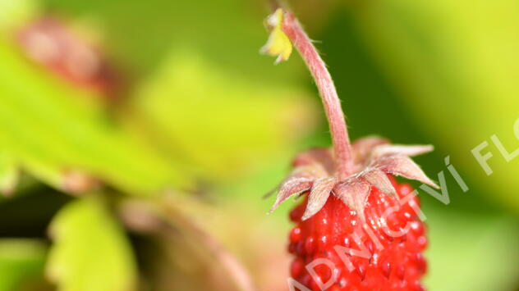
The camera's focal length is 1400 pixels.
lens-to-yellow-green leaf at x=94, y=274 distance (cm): 13.6
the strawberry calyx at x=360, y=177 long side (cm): 1.3
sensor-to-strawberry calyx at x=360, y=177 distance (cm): 11.1
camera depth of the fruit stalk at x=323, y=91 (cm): 10.9
